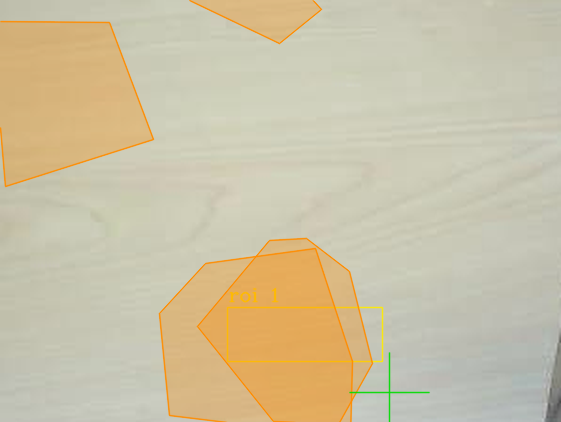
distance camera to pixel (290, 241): 35.9 cm
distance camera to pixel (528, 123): 44.7 cm
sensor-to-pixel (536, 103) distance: 46.5 cm
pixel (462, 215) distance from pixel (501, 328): 7.0 cm
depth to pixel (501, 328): 32.2 cm
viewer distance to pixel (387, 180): 40.0 cm
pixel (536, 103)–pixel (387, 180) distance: 11.7 cm
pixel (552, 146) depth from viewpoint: 42.9 cm
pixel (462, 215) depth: 37.9 cm
